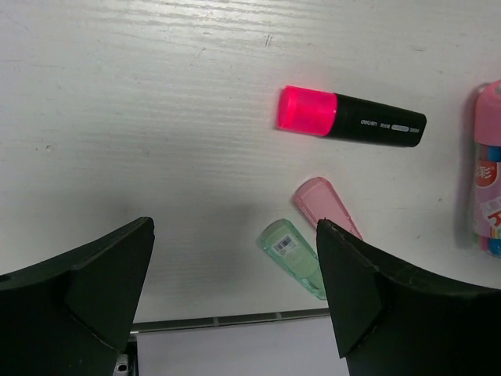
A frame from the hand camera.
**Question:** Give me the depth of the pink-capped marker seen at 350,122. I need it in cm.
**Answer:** 19.3 centimetres

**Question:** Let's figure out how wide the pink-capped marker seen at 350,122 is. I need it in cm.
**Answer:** 2.6 centimetres

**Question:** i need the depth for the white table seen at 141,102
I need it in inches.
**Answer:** 7.0 inches

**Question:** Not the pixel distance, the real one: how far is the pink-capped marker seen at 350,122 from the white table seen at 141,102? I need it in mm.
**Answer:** 128 millimetres

